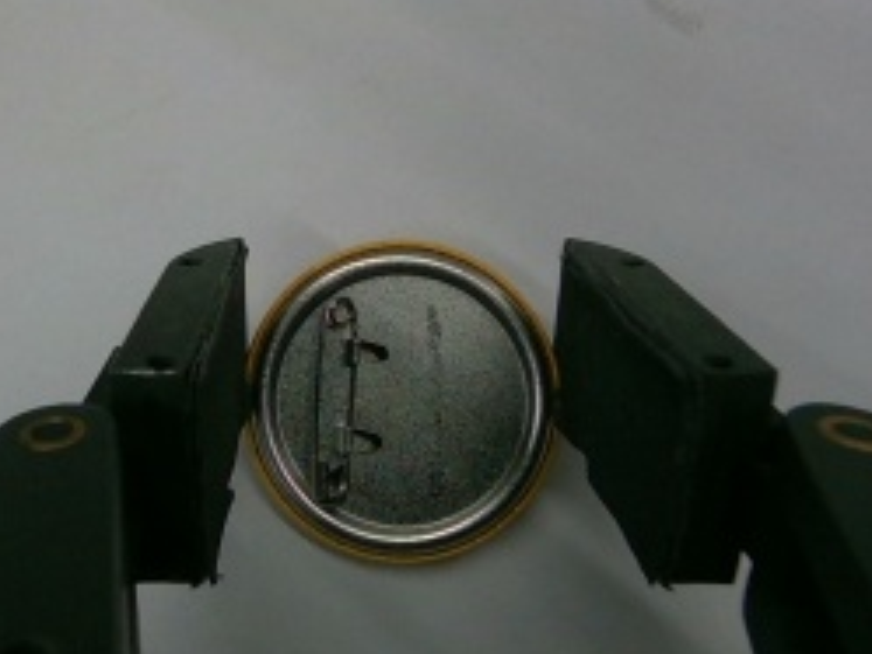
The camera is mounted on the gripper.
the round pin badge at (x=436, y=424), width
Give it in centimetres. around 3.5 centimetres
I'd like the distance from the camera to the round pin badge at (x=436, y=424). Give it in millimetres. around 90 millimetres
